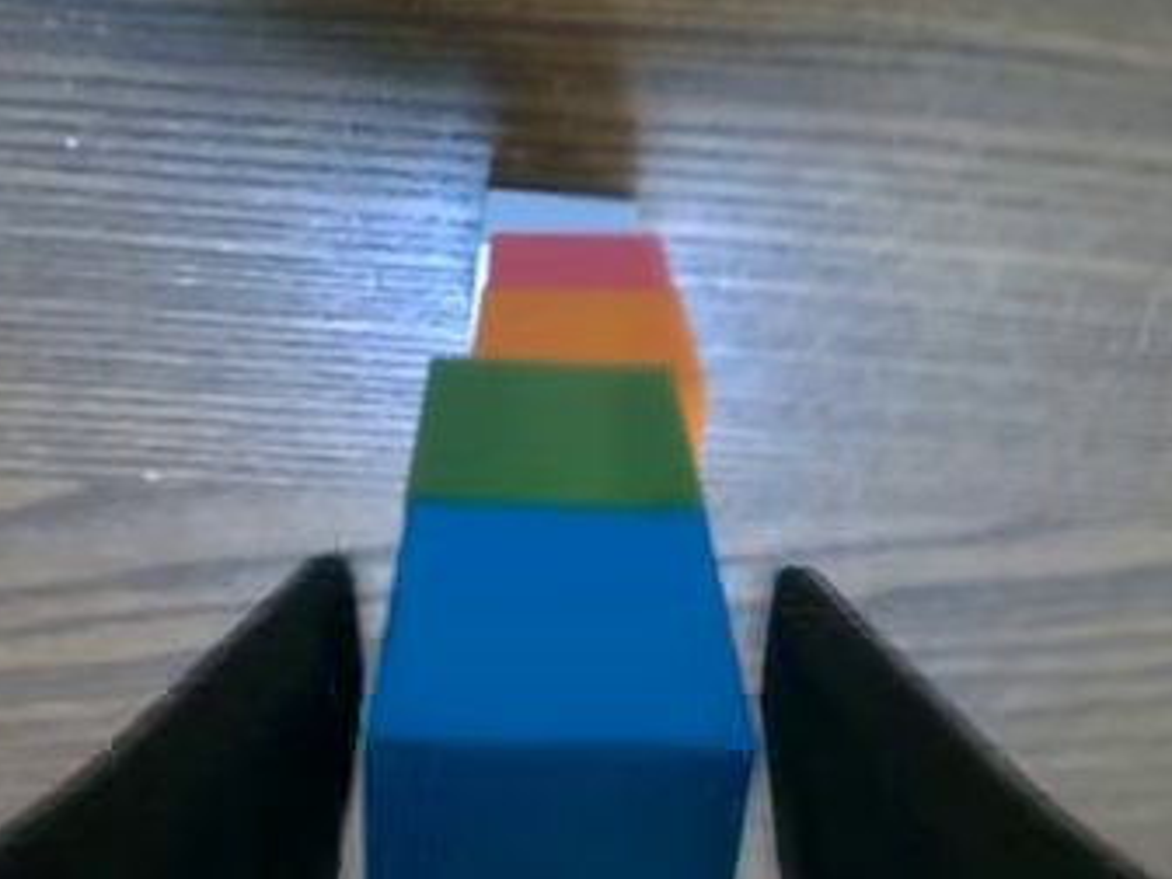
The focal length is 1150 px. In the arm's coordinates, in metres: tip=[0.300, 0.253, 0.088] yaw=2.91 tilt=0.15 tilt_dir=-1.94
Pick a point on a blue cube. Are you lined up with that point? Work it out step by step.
Blue cube: at (559, 629)
Going straight down, the gripper lands at: (556, 624)
Gap right in the picture ≈ 0.000 m
Gap up in the picture ≈ 0.011 m
Picture right, in the arm's axes = (cos(yaw), sin(yaw)) = (cos(2.91), sin(2.91)) = (-0.973, 0.230)
Picture up, in the arm's axes = (-sin(yaw), cos(yaw)) = (-0.230, -0.973)
Move = gap right × picture right + gap up × picture up = 0.000 × (-0.973, 0.230) + 0.011 × (-0.230, -0.973) = (-0.003, -0.011) m
New position = tip + move = (0.300, 0.253) + (-0.003, -0.011) = (0.297, 0.242) m
Distance to move = √((-0.003)² + (-0.011)²) = 0.011 m
Lined up (within 0.02 m)? 0.011 < 0.02, so yes
